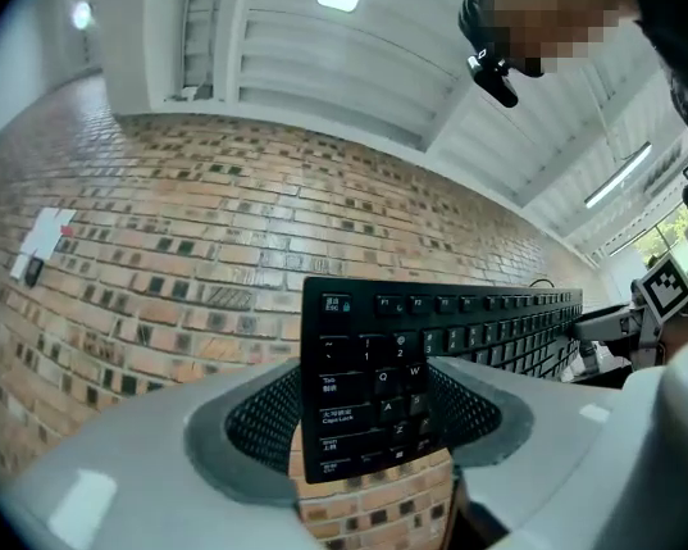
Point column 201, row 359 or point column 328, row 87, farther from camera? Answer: Between point column 201, row 359 and point column 328, row 87, the one lying at greater depth is point column 328, row 87.
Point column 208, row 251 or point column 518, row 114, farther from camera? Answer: Between point column 208, row 251 and point column 518, row 114, the one lying at greater depth is point column 518, row 114.
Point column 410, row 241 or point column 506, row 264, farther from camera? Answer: Between point column 410, row 241 and point column 506, row 264, the one lying at greater depth is point column 506, row 264.
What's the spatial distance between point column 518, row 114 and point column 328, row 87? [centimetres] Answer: The direct distance between point column 518, row 114 and point column 328, row 87 works out to 161.3 cm.
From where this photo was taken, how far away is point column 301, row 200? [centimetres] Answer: Along the camera's viewing axis, point column 301, row 200 is 65.8 cm out.
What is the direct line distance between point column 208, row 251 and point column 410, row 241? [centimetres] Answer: Taking depth into account, point column 208, row 251 and point column 410, row 241 are 68.0 cm apart.
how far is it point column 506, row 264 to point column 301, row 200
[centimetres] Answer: The real-world distance between point column 506, row 264 and point column 301, row 200 is approximately 113.9 cm.
